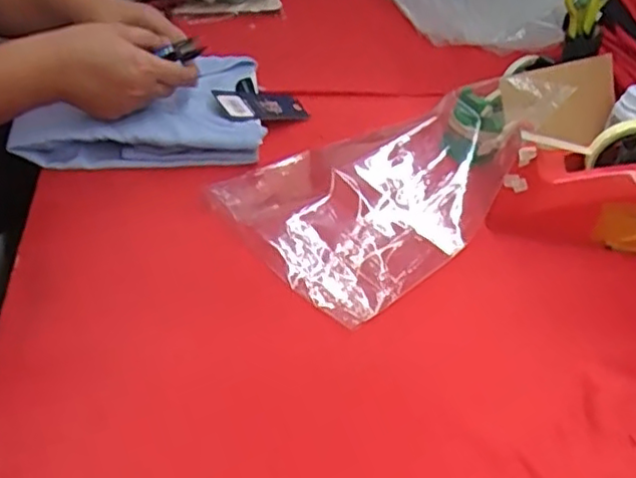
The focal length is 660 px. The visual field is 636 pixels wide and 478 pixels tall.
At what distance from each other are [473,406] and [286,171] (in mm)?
316

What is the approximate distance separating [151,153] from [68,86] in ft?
0.33

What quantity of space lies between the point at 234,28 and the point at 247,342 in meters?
0.58

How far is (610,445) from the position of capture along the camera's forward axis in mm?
492

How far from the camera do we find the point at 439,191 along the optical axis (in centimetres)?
65.3

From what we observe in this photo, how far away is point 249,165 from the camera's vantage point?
27.81 inches

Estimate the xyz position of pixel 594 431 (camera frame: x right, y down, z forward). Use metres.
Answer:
(0.208, 0.144, 0.498)

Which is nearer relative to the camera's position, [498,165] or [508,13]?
[498,165]

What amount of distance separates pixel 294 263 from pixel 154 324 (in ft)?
0.46

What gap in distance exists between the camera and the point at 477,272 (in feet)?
1.99

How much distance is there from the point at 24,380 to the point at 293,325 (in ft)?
0.68

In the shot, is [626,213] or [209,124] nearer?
[626,213]

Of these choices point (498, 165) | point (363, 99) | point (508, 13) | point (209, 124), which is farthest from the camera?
point (508, 13)

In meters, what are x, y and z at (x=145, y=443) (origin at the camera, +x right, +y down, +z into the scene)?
(-0.118, 0.141, 0.456)

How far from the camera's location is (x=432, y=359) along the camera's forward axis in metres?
0.52

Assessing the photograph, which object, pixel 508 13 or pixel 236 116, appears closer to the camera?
pixel 236 116

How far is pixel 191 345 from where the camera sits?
50.7 centimetres

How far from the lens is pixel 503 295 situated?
0.59 m

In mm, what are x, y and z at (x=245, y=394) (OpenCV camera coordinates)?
(-52, 111, 476)

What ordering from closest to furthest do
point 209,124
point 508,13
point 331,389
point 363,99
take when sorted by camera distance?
point 331,389, point 209,124, point 363,99, point 508,13

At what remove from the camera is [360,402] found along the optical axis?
48.6cm

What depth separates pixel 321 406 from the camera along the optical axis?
47.7 centimetres

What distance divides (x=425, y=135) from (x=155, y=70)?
0.28m
